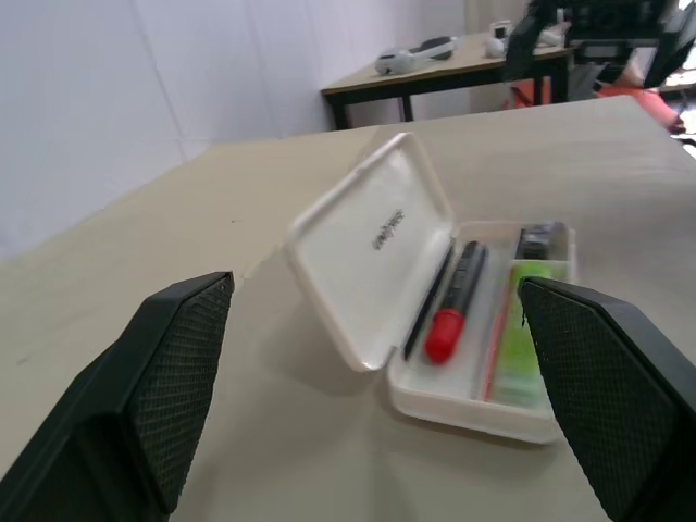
Q: Between the surface at x=463, y=412 and the surface at x=642, y=505, which is at greater depth?
A: The surface at x=463, y=412
Q: Estimate the distance between the camera and the surface at x=568, y=255.
A: 0.265 m
Q: For this image, determine the depth of the surface at x=353, y=288.
A: 0.200 m
Q: What distance is the surface at x=418, y=66 from the camera at?
A: 1.188 m
Q: what is distance of the surface at x=404, y=159 to the camera
A: 0.276 m
Q: If I'm looking through this camera, how far away is the surface at x=458, y=405?
A: 0.172 m
Q: What is the distance between the surface at x=404, y=159 and the surface at x=353, y=288, measured point to point?
A: 0.115 m
